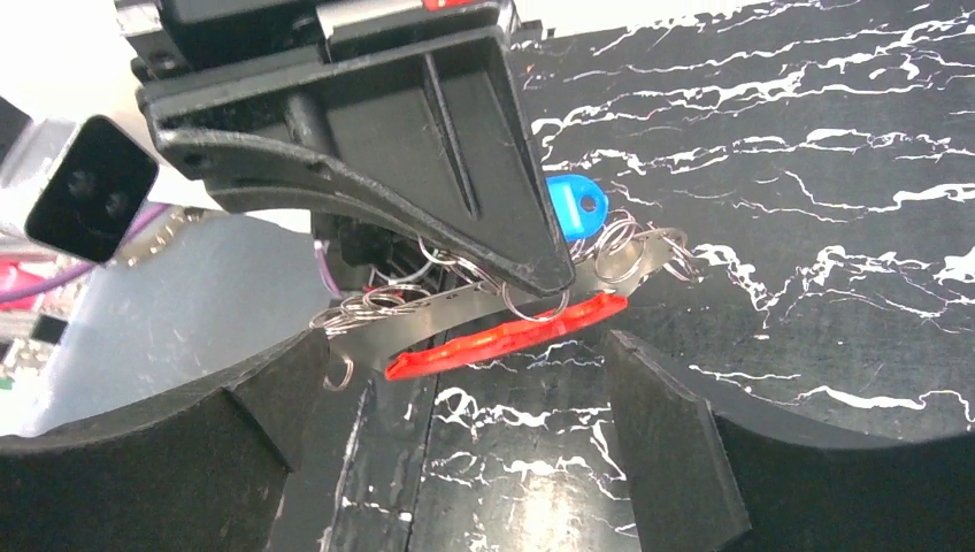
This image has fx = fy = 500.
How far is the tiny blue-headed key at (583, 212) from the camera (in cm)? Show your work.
Physical size: about 2.1 cm
Endpoints: (571, 175), (591, 235)
Size in the image = sqrt((591 - 571)^2 + (235 - 175)^2) = 63 px
Depth = focal length * physical size / size in the image = 500 * 2.1 / 63 = 16.7 cm
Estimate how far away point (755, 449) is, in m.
0.067
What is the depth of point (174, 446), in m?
0.076
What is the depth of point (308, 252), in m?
0.505
